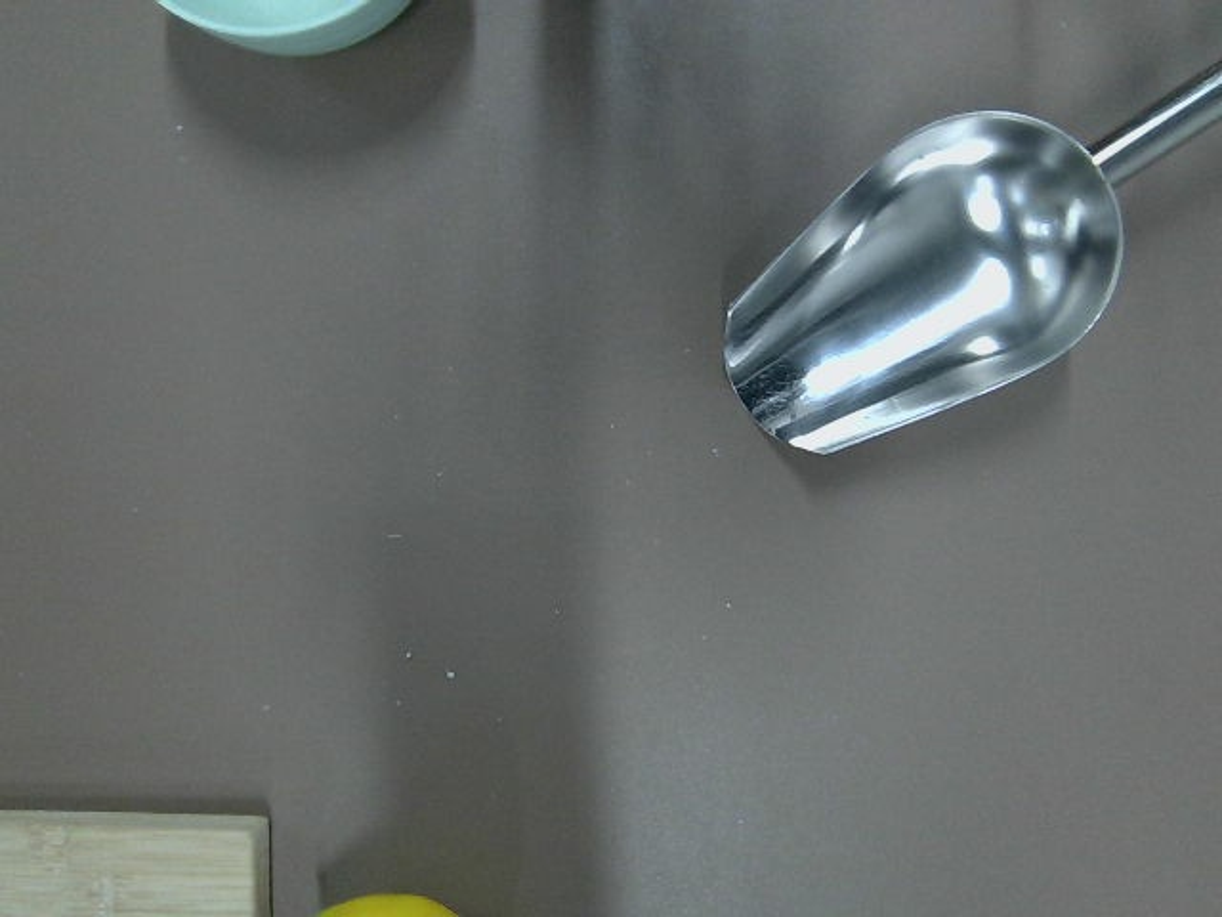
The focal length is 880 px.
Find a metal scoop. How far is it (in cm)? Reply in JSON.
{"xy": [965, 262], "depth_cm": 33.1}
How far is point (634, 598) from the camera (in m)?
0.36
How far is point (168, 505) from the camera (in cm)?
37.5
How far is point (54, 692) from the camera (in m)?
0.38
